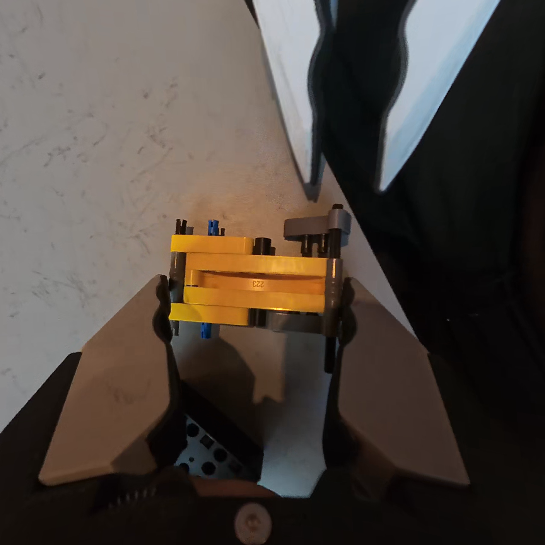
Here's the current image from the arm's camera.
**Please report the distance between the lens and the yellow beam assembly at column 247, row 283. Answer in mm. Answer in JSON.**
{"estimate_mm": 142}

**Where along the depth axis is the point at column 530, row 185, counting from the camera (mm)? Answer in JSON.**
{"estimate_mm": 245}

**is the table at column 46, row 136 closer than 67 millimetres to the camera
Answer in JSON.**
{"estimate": false}

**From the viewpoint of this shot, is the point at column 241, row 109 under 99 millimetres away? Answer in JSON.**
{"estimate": false}

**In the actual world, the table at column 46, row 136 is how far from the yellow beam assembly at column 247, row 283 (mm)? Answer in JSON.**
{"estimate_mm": 131}

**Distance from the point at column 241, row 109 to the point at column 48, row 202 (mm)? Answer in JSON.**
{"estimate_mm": 110}

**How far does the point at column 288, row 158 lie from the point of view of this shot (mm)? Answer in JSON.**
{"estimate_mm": 160}

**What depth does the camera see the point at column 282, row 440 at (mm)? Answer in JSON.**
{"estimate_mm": 150}

